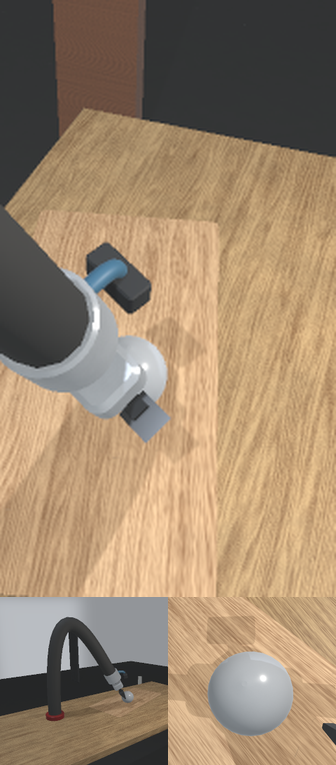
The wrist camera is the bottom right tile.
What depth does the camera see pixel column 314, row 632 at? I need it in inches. 6.6
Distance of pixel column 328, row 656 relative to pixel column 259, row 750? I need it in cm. 11.5
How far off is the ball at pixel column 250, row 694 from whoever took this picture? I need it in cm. 8.6
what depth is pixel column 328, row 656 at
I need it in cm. 16.0
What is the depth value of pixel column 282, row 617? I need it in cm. 17.5
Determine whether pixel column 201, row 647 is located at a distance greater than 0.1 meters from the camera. Yes.
